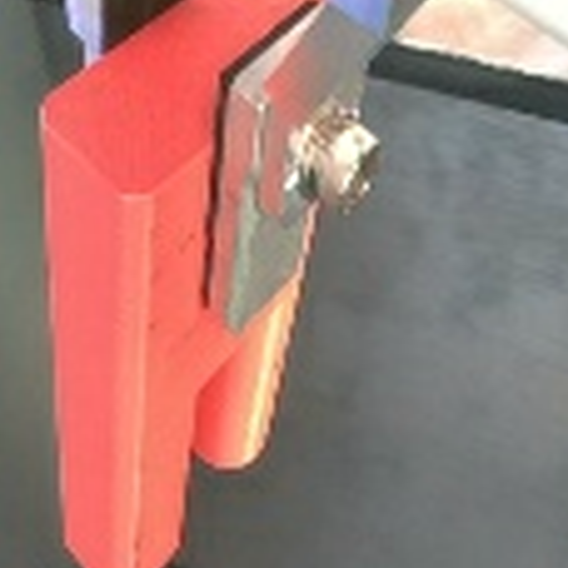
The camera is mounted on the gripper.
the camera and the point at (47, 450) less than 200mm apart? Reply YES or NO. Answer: NO
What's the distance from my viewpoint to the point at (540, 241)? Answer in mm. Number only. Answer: 374
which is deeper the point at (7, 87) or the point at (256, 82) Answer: point at (7, 87)
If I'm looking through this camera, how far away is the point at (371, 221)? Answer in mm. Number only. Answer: 379
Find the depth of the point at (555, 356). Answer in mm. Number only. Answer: 375
